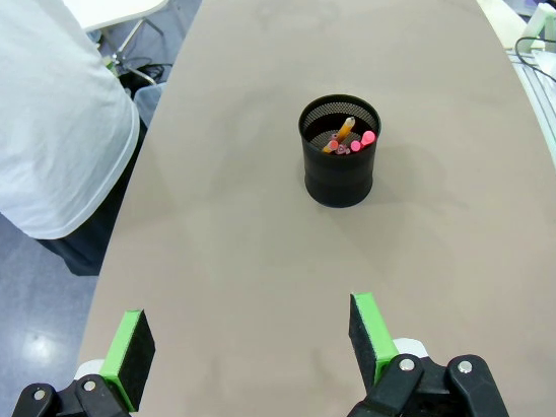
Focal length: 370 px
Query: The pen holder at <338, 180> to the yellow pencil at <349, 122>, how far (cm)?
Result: Roughly 6.1 centimeters.
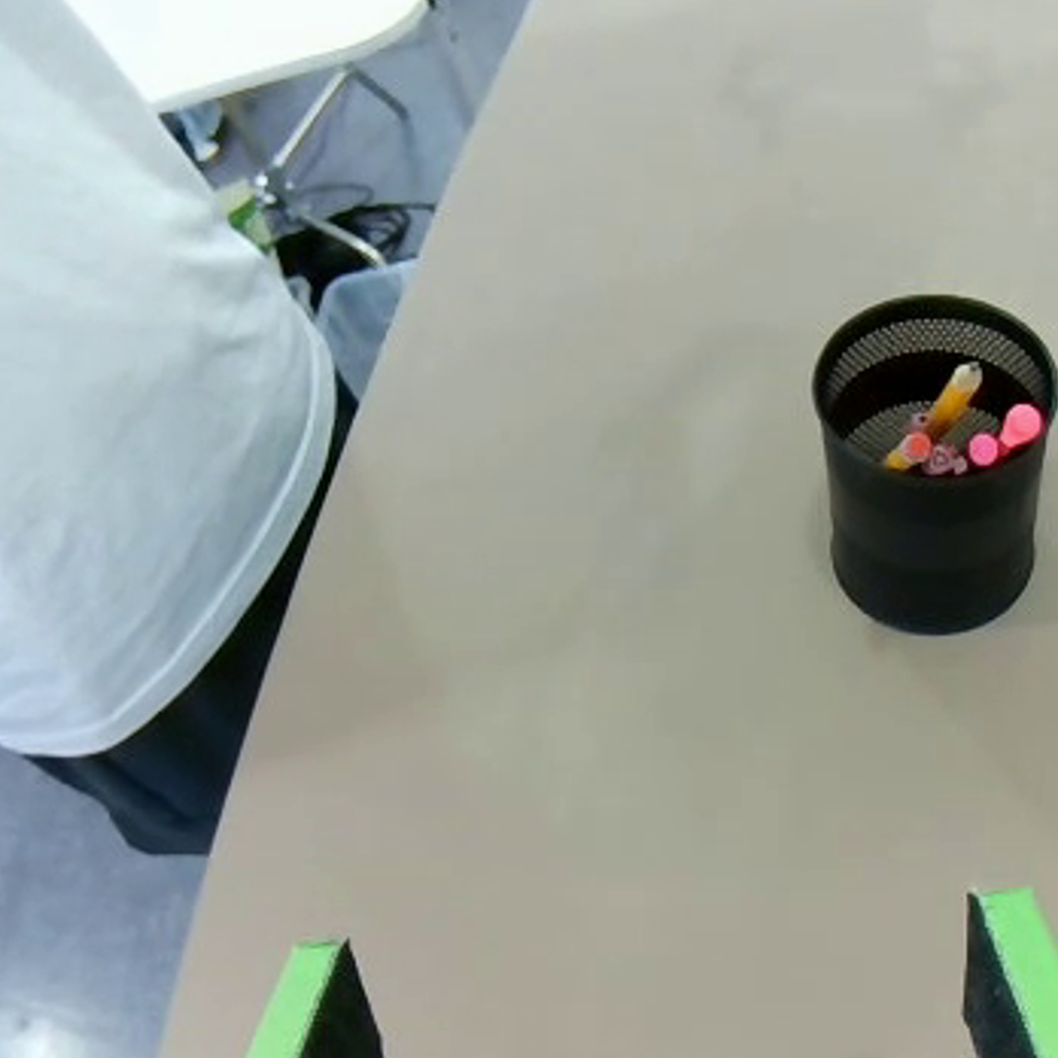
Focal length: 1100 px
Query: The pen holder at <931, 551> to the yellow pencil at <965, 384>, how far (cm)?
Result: Roughly 6.0 centimeters.
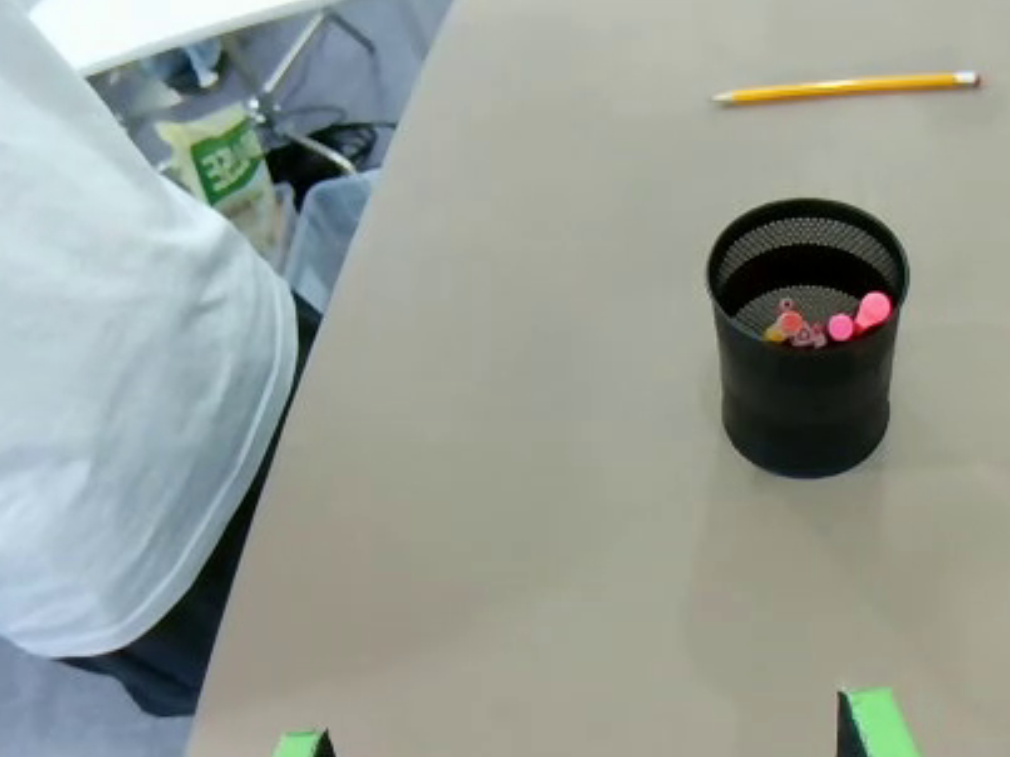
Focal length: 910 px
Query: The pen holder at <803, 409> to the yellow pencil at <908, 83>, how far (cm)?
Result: Roughly 31.0 centimeters.
